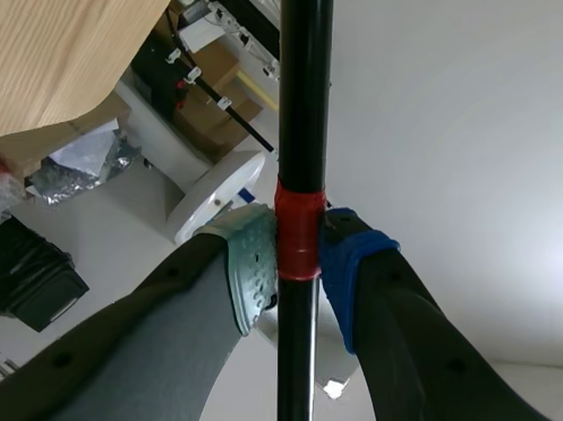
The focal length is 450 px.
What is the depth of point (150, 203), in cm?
229.8
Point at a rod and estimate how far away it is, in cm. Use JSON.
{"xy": [298, 354], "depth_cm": 13.2}
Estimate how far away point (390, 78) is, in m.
1.608
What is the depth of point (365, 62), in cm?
163.5
